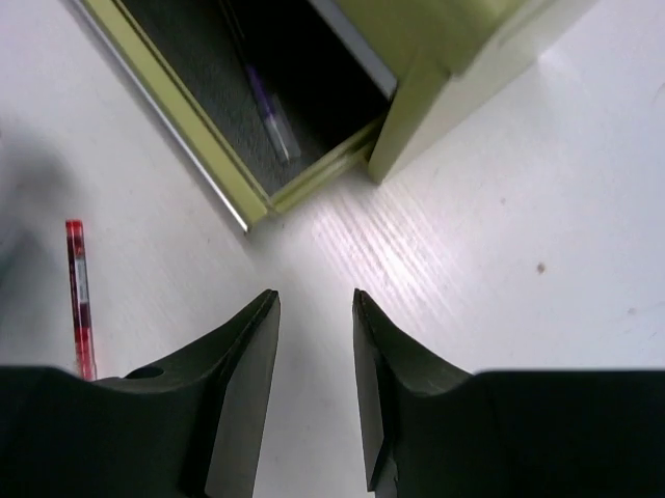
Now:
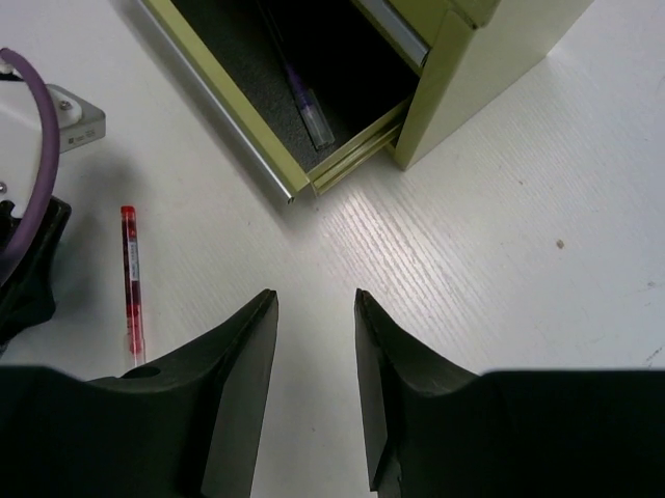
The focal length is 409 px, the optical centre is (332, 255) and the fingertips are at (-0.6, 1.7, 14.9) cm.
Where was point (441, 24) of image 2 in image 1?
[411, 61]
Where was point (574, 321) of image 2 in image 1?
[551, 348]
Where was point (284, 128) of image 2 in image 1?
[245, 138]
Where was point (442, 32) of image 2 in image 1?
[412, 70]
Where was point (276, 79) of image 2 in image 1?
[237, 80]
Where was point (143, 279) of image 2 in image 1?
[93, 300]
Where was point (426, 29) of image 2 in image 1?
[395, 64]
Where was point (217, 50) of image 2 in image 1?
[169, 45]
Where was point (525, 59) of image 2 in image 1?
[513, 66]
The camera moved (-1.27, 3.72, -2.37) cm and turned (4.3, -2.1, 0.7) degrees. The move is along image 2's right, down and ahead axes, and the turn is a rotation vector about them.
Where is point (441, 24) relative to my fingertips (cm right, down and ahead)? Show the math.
In image 1: (411, 61)
Lens distortion: small
Without the rotation = (411, 61) rotated by (-4.3, 2.1, -0.7) degrees = (422, 95)
Shift in y = 95 − 24 = 71 px
Pixels from centre = 95 − 255 = -160 px
Depth = (focal length × move down − pixels from centre × move ahead) ÷ shift = (409 × 3.72 − (-160) × (-2.37)) ÷ 71 = (1521.48 − 379.2) ÷ 71 = 1142.28 ÷ 71 = 16.1 cm
Right of the camera = (x − centre x) × depth ÷ focal length = (441 − 332) × 16.1 ÷ 409 = 4.3 cm
Down from the camera = (y − centre y) × depth ÷ focal length = (24 − 255) × 16.1 ÷ 409 = -9.1 cm
From the fingertips = (right, down, depth) − fingertips = (4.3, -9.1, 16.1) − (-0.6, 1.7, 14.9) = (4.9, -10.8, 1.2) cm
Would closing now pinch that exact spot? no
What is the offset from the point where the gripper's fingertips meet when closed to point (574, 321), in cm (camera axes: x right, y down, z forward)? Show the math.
In image 1: (551, 348)
Lens distortion: small
Without the rotation = (551, 348) rotated by (-4.3, 2.1, -0.7) degrees = (577, 380)
Shift in y = 380 − 321 = 59 px
Pixels from centre = 380 − 255 = 125 px
Depth = (focal length × move down − pixels from centre × move ahead) ÷ shift = (409 × 3.72 − 125 × (-2.37)) ÷ 59 = (1521.48 − (-296.25)) ÷ 59 = 1817.73 ÷ 59 = 30.8 cm
Right of the camera ≈ 18.4 cm
Down from the camera ≈ 5.0 cm
From the fingertips = (right, down, depth) − fingertips = (18.4, 5.0, 30.8) − (-0.6, 1.7, 14.9) = (19.0, 3.3, 15.9) cm
Would closing now pinch that exact spot? no
